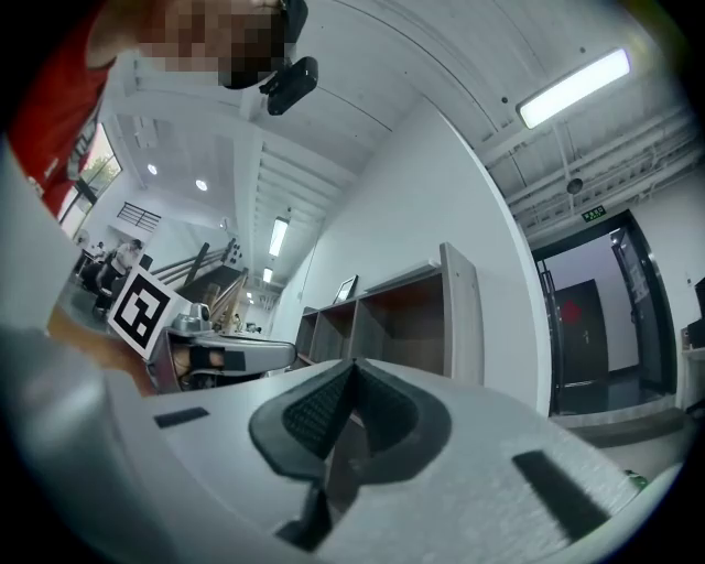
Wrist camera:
**Compute the depth of the shelf at 408,320 in camera coordinates. Roughly is fine.**
45 cm.

**What's the distance to the spot at 379,357 from the camera position? Roughly is fine.**
42 cm.

**Give me the depth of the spot at 392,290. Roughly is fine.**
35 cm.

**When you look at this photo, can you tell me which of the two, the spot at 249,295 or the spot at 348,185, is positioned farther away from the camera that took it?**
The spot at 249,295.

**I'd like to know the distance between the spot at 379,357 and the shelf at 408,320. Roughly is fine.**
13 cm.

**whether the spot at 422,280 is farther from the viewer than the spot at 335,215
Write 1 for yes and 0 for no.**
0

